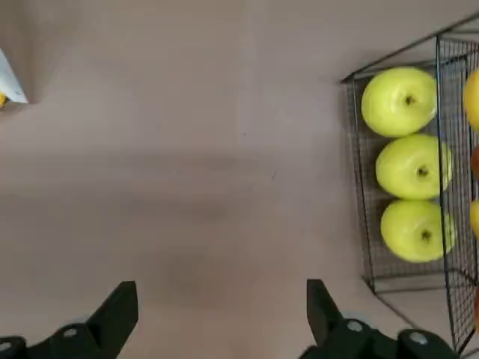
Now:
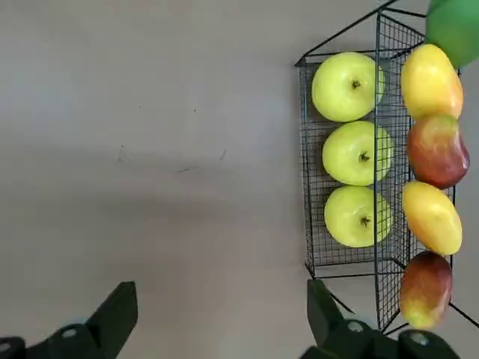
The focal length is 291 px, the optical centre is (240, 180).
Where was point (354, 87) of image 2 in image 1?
[408, 103]
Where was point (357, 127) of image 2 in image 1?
[413, 142]
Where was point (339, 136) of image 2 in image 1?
[393, 151]
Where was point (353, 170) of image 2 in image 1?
[410, 184]
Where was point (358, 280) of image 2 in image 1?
[423, 294]
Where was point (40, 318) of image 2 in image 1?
hidden
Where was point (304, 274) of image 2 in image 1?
[363, 287]
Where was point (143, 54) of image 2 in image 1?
[194, 85]
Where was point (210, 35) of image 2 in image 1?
[256, 61]
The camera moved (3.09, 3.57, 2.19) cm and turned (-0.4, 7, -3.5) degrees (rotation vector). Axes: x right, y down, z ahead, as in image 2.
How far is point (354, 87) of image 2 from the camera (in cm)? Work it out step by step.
Same point in image 1: (408, 103)
Lens distortion: small
Without the rotation = (408, 103) rotated by (0.4, -7, 3.5) degrees = (368, 114)
Shift in y = 114 - 87 = 27 px
Pixels from centre = 114 - 180 = -66 px
Depth = (focal length * move down - pixels from centre * move ahead) / shift = (291 * 3.57 - (-66) * 2.19) / 27 = (1038.87 - (-144.54)) / 27 = 1183.41 / 27 = 43.8 cm
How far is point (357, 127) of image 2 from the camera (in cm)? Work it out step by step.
Same point in image 1: (413, 142)
Lens distortion: small
Without the rotation = (413, 142) rotated by (0.4, -7, 3.5) degrees = (370, 151)
Shift in y = 151 - 127 = 24 px
Pixels from centre = 151 - 180 = -29 px
Depth = (focal length * move down - pixels from centre * move ahead) / shift = (291 * 3.57 - (-29) * 2.19) / 24 = (1038.87 - (-63.51)) / 24 = 1102.38 / 24 = 45.9 cm
